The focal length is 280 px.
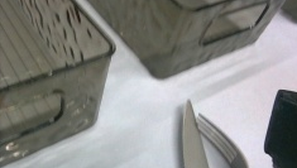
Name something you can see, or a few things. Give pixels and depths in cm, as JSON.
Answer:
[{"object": "fork", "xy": [233, 158], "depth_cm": 21.2}]

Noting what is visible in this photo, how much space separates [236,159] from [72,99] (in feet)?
0.417

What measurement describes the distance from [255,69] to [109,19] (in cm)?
16.1

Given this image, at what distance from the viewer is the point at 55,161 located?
0.596 ft

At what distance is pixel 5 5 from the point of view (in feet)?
0.893

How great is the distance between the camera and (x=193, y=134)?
22.0 centimetres

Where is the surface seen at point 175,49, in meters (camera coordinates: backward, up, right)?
(-0.234, 0.028, 0.021)

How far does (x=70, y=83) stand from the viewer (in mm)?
149

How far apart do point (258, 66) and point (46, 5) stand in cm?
22.3

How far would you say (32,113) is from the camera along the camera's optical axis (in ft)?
0.657

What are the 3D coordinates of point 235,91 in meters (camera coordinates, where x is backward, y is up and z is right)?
(-0.275, -0.007, 0.081)

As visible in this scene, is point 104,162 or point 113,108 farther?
point 113,108

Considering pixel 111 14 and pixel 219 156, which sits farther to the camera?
pixel 111 14

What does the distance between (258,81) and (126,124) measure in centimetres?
14.9

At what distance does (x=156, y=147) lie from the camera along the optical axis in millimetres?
211

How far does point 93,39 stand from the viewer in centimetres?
17.5

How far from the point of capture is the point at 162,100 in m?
0.244

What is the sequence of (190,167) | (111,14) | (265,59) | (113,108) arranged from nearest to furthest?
1. (190,167)
2. (113,108)
3. (111,14)
4. (265,59)
